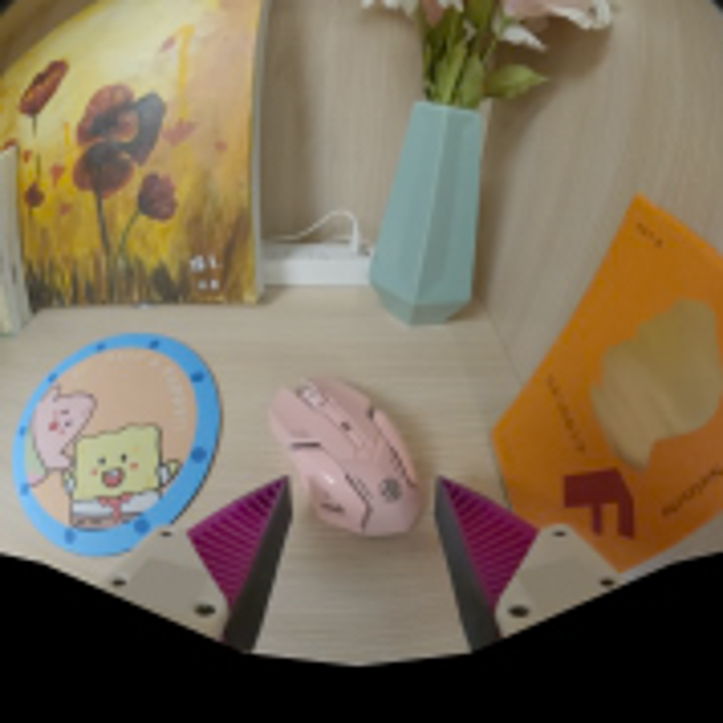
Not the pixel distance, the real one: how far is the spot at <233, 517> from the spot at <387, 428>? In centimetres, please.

Around 11.1 cm.

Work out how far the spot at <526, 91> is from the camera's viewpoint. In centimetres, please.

Around 22.0 cm.

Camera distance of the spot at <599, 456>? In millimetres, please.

Around 137 mm.

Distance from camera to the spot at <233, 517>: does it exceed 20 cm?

No.

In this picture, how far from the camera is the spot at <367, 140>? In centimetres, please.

Around 32.7 cm.

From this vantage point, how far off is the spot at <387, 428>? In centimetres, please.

Around 21.0 cm.

